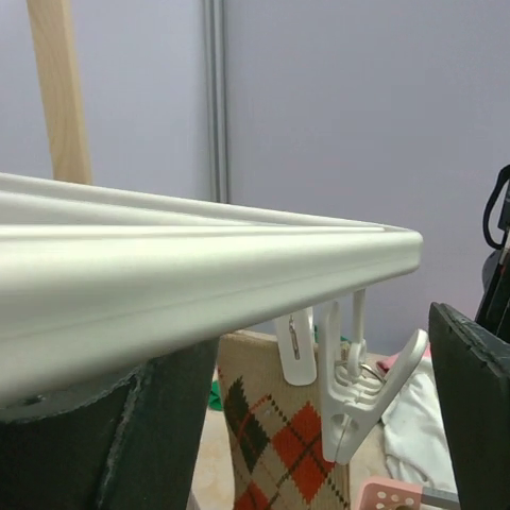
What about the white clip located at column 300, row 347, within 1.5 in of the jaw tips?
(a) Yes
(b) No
a
